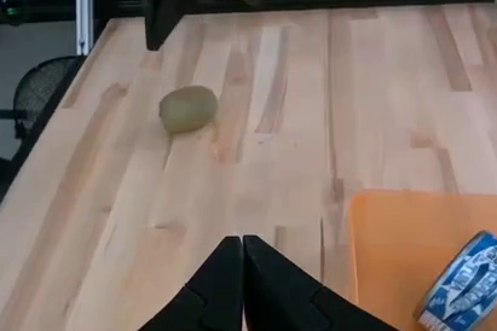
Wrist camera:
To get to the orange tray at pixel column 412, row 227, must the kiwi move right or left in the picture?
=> right
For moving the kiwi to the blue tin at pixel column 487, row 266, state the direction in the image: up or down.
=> down
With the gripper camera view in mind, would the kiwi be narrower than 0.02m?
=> no
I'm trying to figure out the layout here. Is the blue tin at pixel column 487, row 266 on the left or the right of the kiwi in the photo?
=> right
